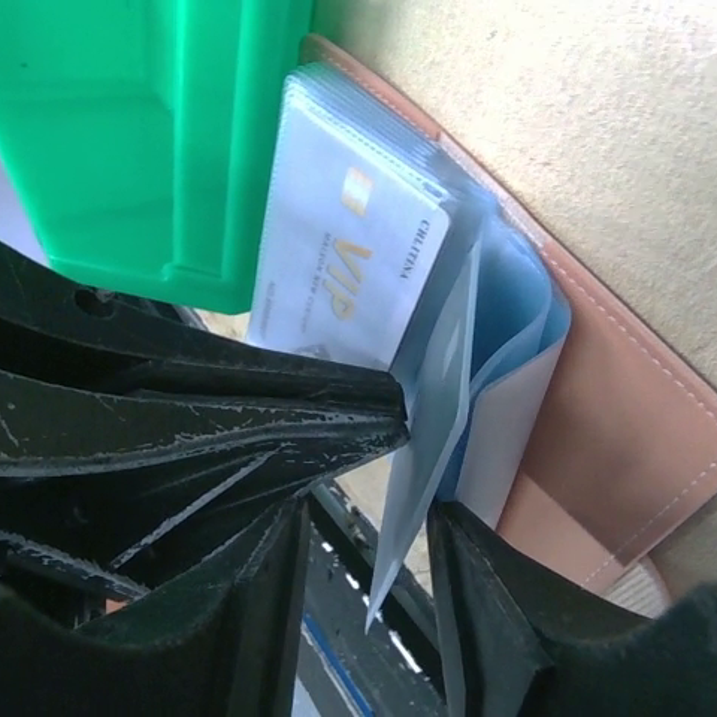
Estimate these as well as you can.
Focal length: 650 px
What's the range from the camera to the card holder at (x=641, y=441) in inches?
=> About 5.3 in from the camera.
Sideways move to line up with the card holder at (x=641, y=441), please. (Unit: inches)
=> It's 2.2 in right.
